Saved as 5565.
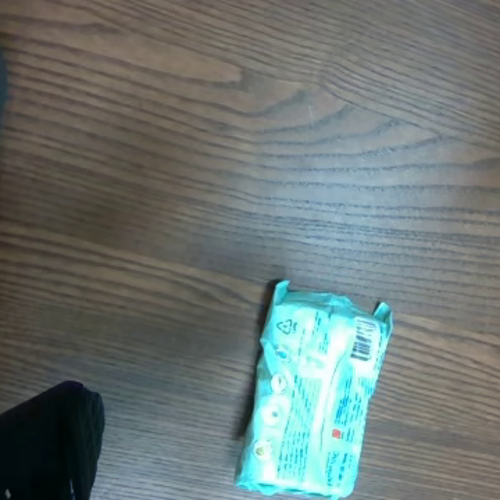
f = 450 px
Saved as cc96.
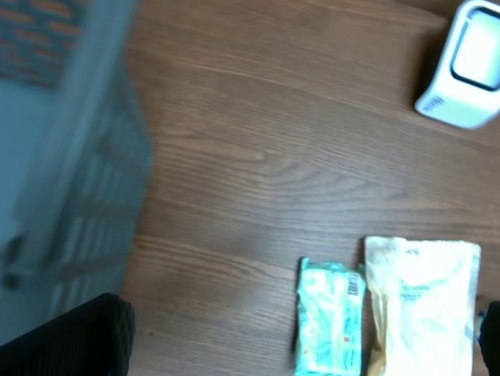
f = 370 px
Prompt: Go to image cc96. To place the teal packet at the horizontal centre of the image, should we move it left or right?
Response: left

